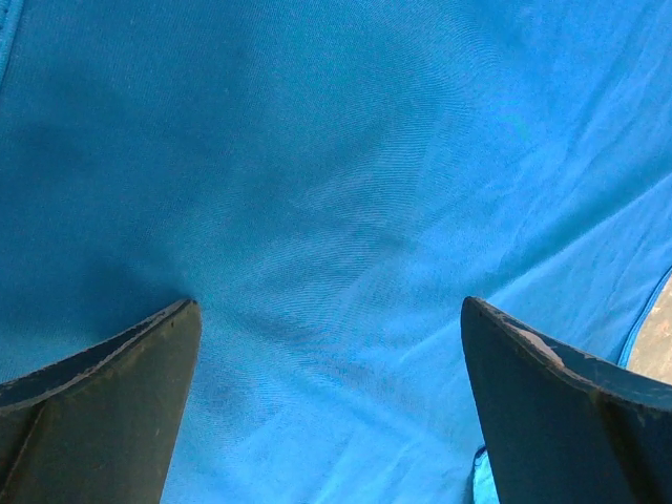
As far as I can tell, pixel (170, 482) is 17.6 cm from the camera.
In camera coordinates, pixel (19, 180) has a depth of 11.1 cm.
Pixel (324, 103) has a depth from the camera of 14.9 cm.
From the lens, pixel (371, 99) is about 15.9 cm away.
Pixel (345, 174) appears at a camera distance of 16.6 cm.
The camera's distance to pixel (573, 190) comes out to 25.9 cm.
